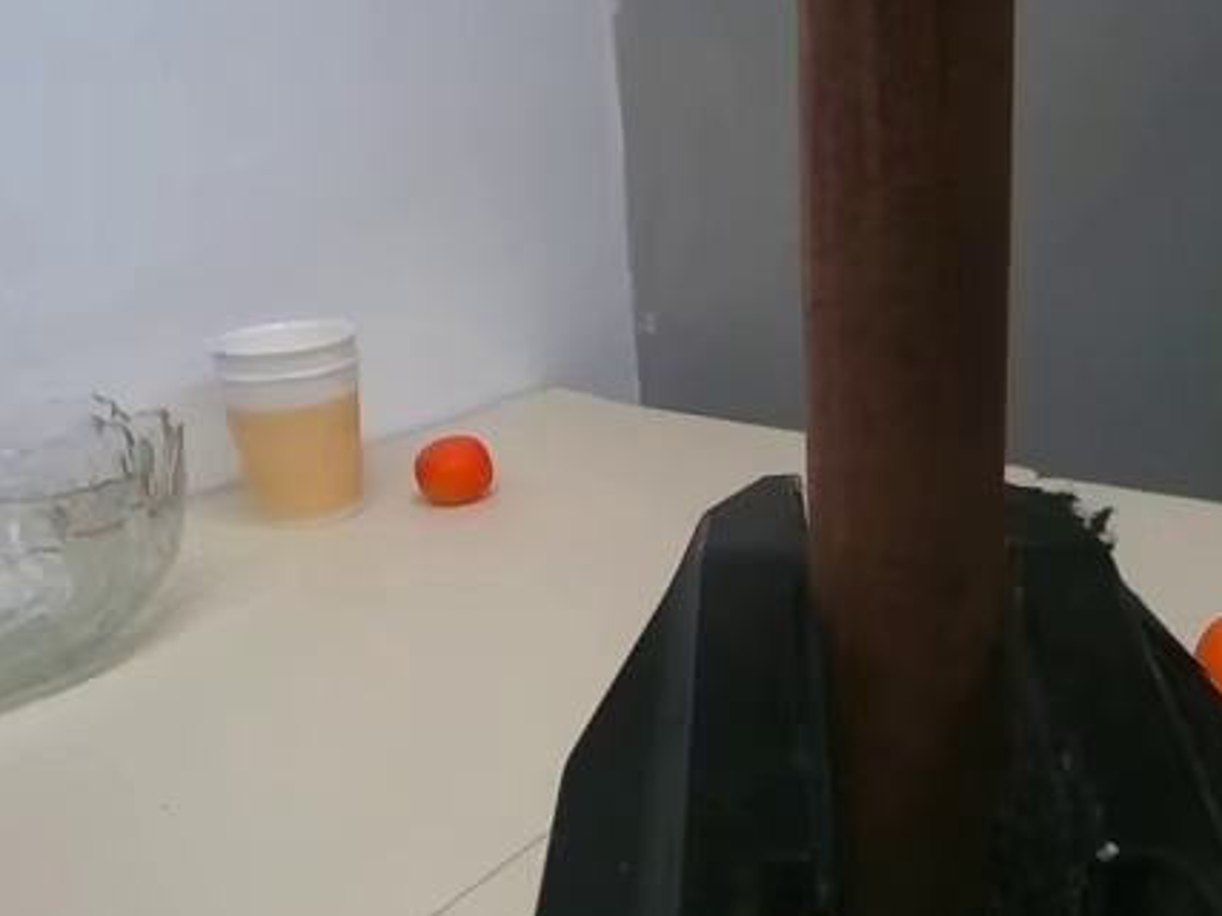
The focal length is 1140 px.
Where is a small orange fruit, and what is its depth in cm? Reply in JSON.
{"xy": [453, 468], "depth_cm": 63.5}
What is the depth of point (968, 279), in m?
0.065
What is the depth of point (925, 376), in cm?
6.5
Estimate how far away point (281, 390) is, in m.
0.609
